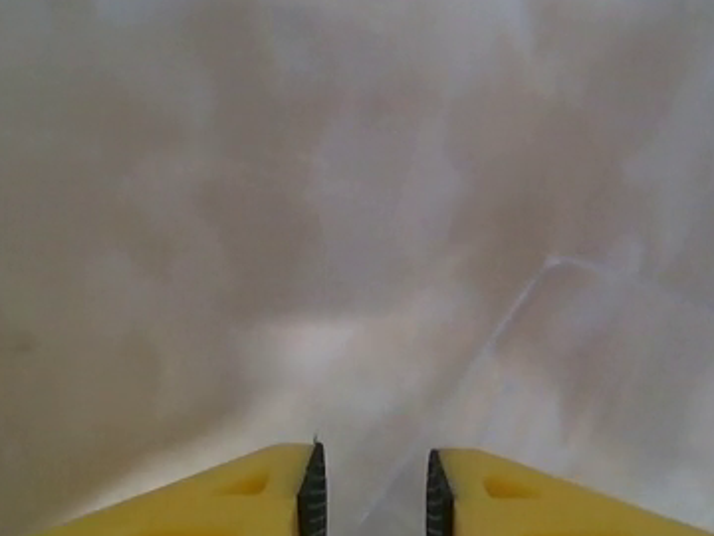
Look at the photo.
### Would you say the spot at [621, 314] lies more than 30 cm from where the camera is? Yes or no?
no

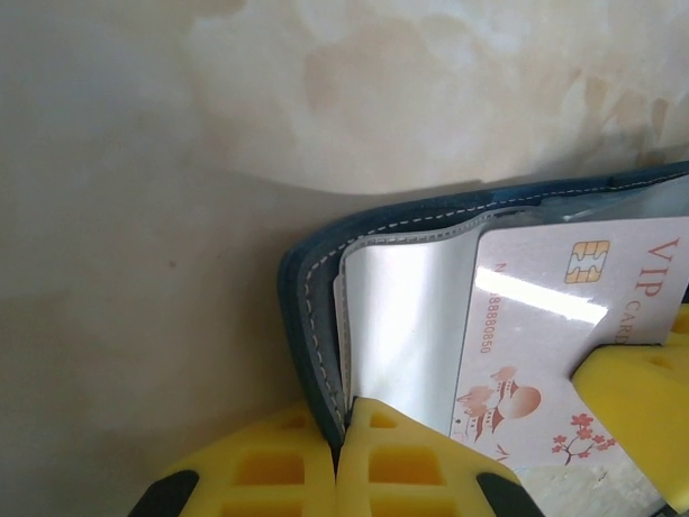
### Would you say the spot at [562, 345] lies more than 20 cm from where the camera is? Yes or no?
no

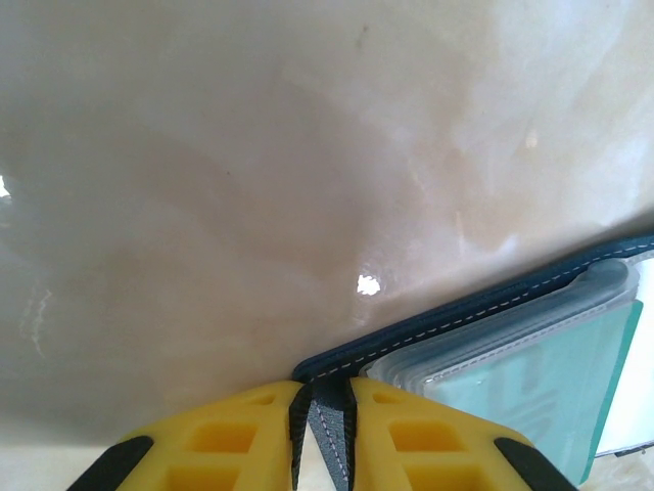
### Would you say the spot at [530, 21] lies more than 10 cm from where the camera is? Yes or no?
no

